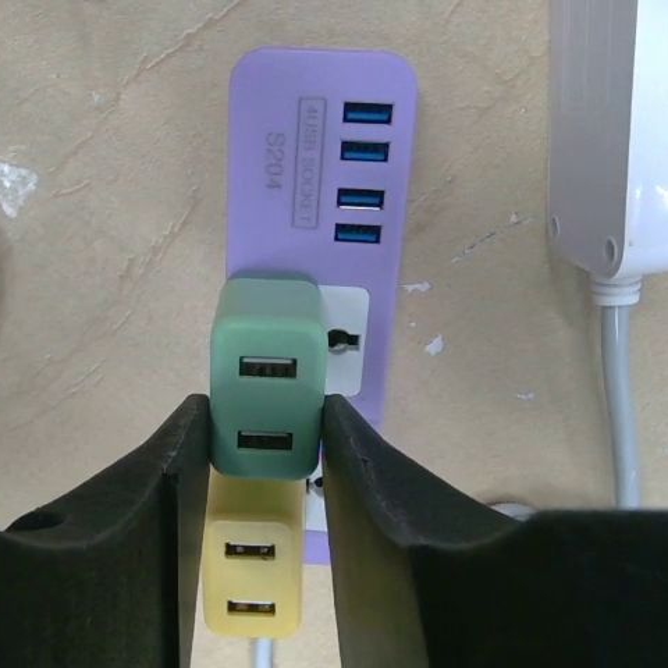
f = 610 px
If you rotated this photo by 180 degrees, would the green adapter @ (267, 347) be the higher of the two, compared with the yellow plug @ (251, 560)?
no

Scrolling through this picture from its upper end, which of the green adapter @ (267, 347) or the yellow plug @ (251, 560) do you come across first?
the green adapter

